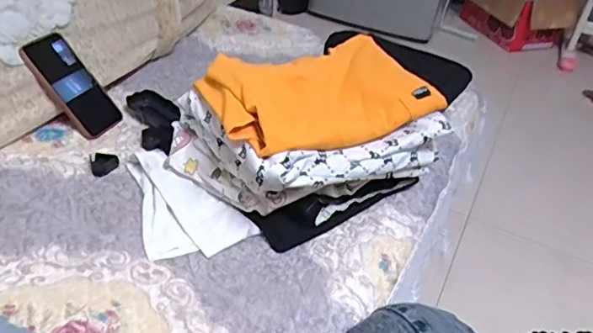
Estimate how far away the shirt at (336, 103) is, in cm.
67.0
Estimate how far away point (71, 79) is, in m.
0.764
